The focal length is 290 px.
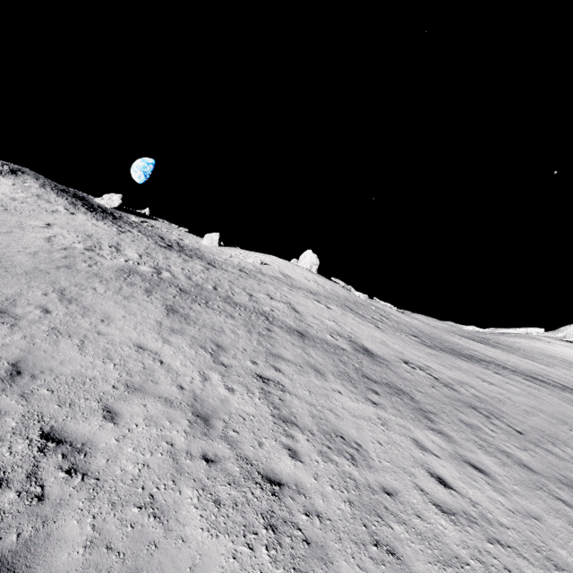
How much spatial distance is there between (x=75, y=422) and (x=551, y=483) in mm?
13302

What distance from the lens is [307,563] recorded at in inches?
176

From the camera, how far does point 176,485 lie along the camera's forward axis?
5012 mm

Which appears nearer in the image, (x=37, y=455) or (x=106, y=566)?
(x=106, y=566)

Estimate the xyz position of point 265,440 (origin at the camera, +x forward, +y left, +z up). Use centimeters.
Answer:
(692, 51, -371)

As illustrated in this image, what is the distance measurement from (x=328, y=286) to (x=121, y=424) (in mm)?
32172

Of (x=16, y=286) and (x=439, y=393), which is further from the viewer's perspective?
(x=439, y=393)

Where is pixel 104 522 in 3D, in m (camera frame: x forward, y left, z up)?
(4.09, 2.60, -3.37)

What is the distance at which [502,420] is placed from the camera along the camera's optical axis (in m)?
12.7

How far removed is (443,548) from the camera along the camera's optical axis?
5523mm

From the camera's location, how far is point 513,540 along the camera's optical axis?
6266 mm

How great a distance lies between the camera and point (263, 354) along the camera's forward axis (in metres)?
11.7

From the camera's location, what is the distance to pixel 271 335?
14234 millimetres

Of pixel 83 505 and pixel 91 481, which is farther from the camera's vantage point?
pixel 91 481

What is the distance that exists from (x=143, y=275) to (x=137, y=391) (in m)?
11.4

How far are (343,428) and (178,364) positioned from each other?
17.6ft

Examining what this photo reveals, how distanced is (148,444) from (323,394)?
6.01 metres

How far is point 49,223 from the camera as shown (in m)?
21.6

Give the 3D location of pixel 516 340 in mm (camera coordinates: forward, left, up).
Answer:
(56500, -45288, -10682)

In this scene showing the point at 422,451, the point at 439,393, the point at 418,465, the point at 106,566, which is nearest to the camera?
the point at 106,566

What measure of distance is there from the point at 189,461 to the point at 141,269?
49.0 feet

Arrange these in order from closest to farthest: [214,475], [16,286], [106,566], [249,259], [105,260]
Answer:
1. [106,566]
2. [214,475]
3. [16,286]
4. [105,260]
5. [249,259]

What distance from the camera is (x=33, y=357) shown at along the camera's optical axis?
23.1 ft
